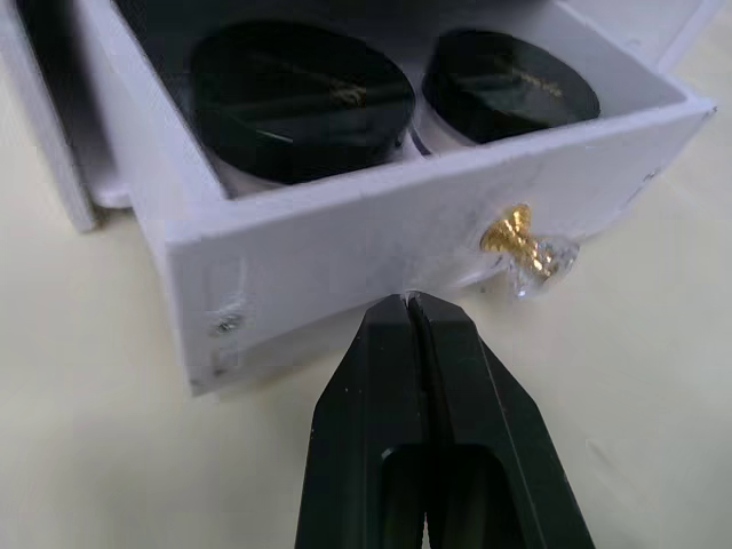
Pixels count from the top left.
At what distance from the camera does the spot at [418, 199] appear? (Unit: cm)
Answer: The spot at [418, 199] has a depth from the camera of 8 centimetres.
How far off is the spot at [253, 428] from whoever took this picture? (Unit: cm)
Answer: In camera coordinates, the spot at [253, 428] has a depth of 10 centimetres.
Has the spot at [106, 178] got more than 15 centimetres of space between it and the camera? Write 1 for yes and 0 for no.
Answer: 0
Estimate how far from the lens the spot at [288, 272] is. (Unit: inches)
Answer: The spot at [288, 272] has a depth from the camera of 3 inches.
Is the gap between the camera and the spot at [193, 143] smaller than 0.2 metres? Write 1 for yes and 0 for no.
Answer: 1
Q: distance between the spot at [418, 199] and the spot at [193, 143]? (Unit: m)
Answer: Straight-line distance, the spot at [418, 199] to the spot at [193, 143]: 0.04 metres.
